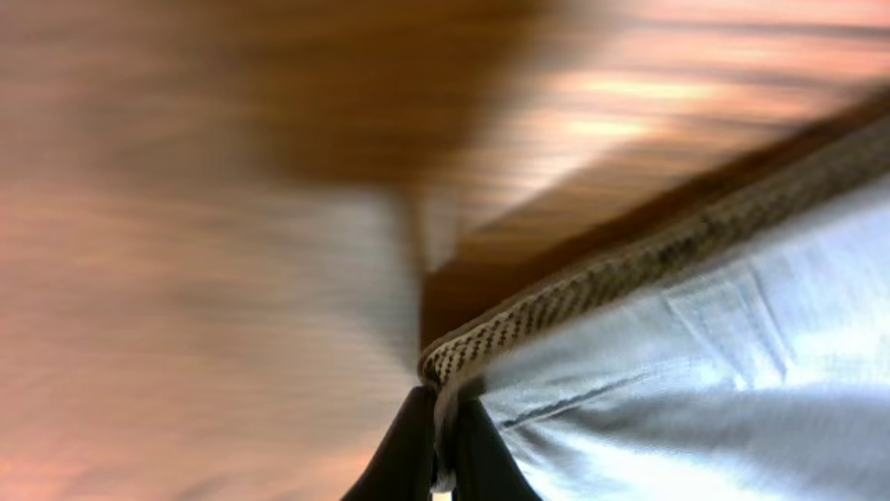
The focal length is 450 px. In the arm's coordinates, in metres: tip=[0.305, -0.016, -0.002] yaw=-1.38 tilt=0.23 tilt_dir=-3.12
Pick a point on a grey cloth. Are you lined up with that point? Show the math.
Grey cloth: pixel (702, 394)
Going straight down, the gripper lands at: (444, 368)
Gap right in the picture ≈ 0.062 m
Gap up in the picture ≈ -0.008 m
Picture right, in the arm's axes = (cos(yaw), sin(yaw)) = (cos(-1.38), sin(-1.38)) = (0.190, -0.982)
Picture up, in the arm's axes = (-sin(yaw), cos(yaw)) = (0.982, 0.190)
Move = gap right × picture right + gap up × picture up = 0.062 × (0.190, -0.982) + (-0.008) × (0.982, 0.190) = (0.004, -0.062) m
Target = tip + move = (0.305, -0.016) + (0.004, -0.062) = (0.309, -0.078) m
Distance to move = √(0.004² + (-0.062)²) = 0.062 m
Lined up (within 0.02 m)? 0.062 ≥ 0.02, so no
